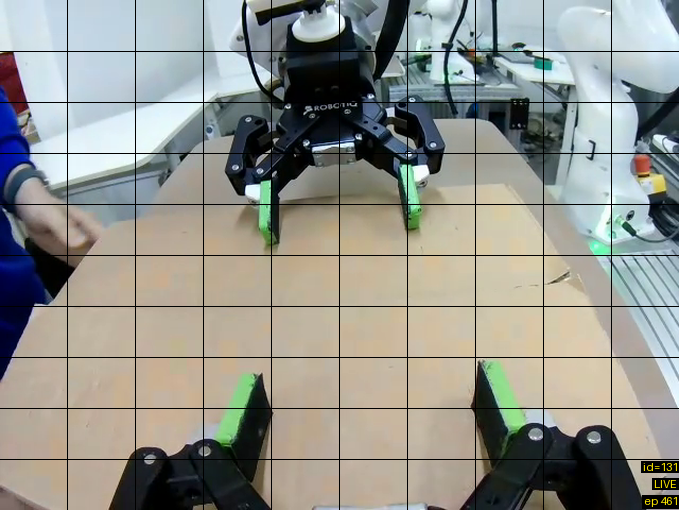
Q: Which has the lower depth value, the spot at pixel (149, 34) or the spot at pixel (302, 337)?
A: spot at pixel (302, 337)
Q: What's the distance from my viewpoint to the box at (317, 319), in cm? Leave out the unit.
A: 18.2
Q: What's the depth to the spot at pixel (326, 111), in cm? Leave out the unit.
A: 27.2
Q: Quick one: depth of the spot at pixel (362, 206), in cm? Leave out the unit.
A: 27.3
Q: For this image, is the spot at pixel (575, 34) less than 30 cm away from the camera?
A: no
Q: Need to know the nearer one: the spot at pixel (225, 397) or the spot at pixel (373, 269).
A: spot at pixel (225, 397)
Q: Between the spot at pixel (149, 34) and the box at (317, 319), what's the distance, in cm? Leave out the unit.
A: 230.9
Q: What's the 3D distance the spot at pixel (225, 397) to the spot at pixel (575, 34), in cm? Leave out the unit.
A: 67.2
